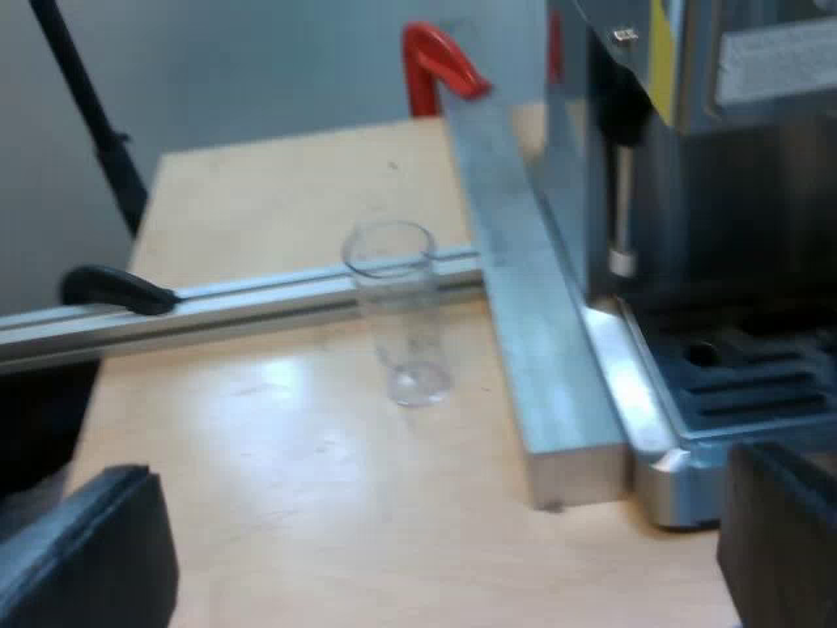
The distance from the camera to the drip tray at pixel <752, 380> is 42.5cm.
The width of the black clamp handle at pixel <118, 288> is 2.5cm.
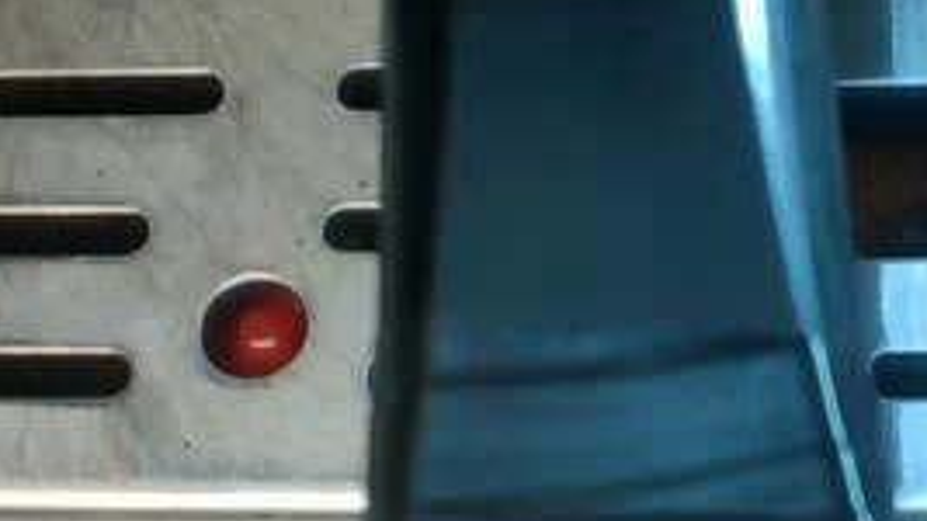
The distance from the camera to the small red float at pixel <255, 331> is 21.2cm.
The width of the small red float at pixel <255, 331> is 1.1cm.
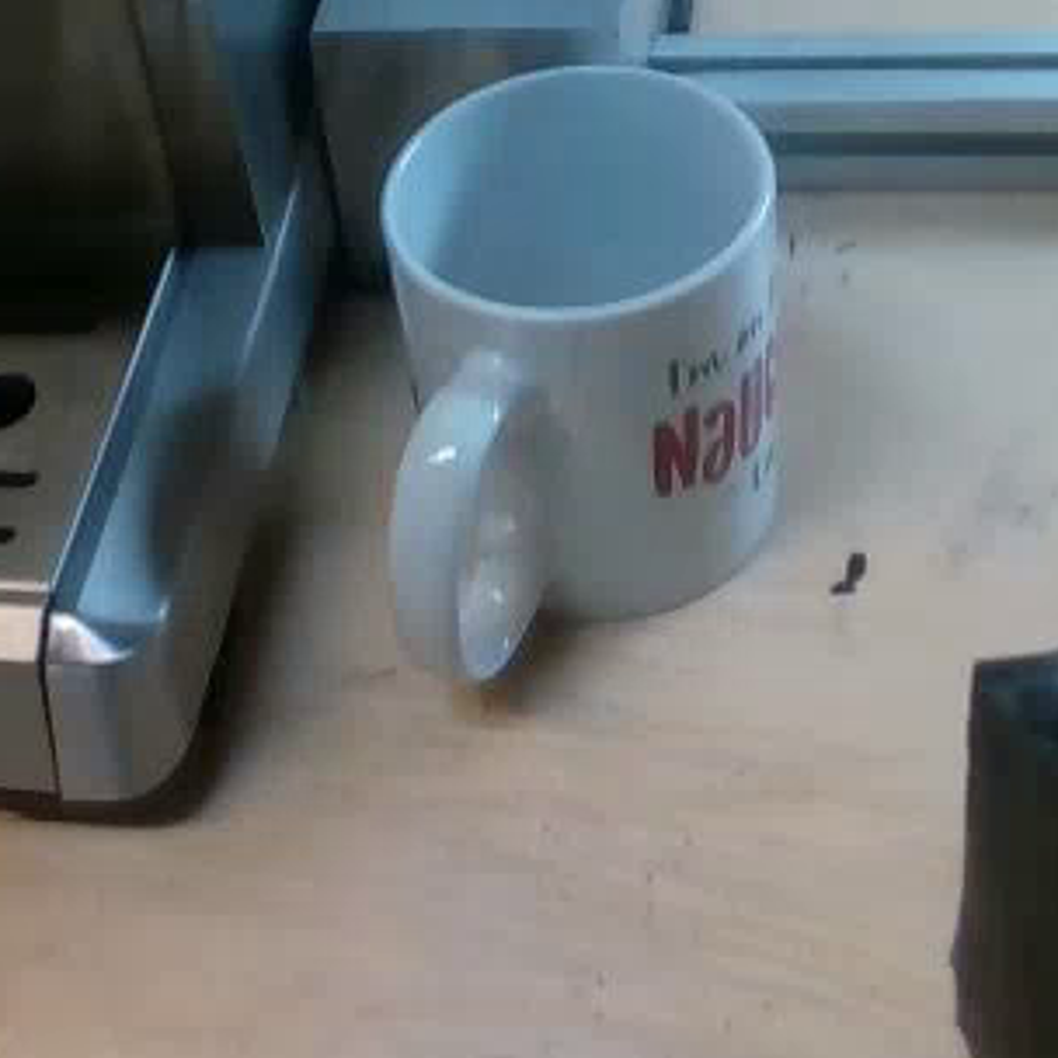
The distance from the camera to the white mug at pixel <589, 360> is 42.1cm.
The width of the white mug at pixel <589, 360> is 7.7cm.
